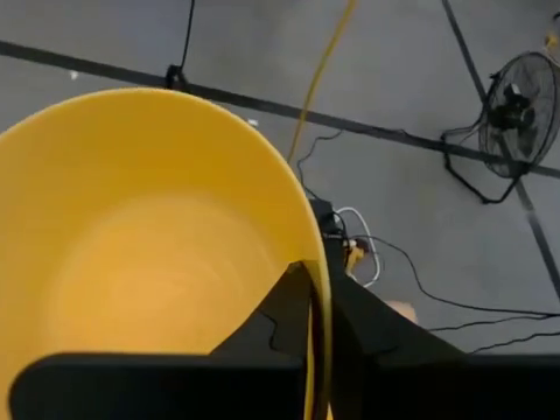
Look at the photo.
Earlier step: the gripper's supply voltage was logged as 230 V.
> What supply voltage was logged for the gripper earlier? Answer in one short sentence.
The logged supply voltage was 230 V.
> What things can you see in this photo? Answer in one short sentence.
I can see a large yellow round container, dark gripper parts, a fan, several cables and a grey floor with dark lines.
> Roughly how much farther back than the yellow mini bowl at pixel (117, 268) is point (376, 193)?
Around 116.5 cm
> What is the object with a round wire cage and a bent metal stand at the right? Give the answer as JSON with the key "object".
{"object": "fan"}
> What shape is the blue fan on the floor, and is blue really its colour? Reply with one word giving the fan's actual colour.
Black
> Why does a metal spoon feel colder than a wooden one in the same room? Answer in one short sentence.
Metal conducts heat away from your hand faster than wood does.
